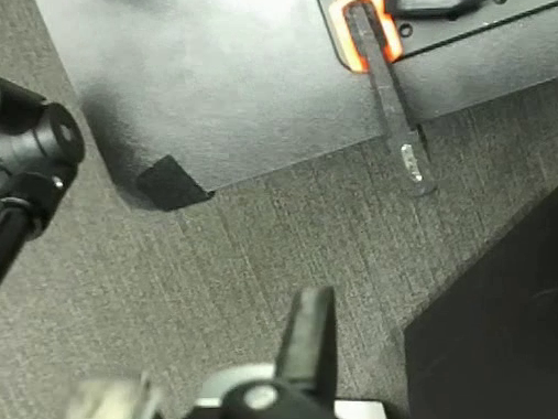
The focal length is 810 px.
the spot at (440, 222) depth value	1.25 metres
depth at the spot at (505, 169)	1.21 metres
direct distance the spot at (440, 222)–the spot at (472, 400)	0.45 metres
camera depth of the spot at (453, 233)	1.25 metres
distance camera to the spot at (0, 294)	1.37 metres
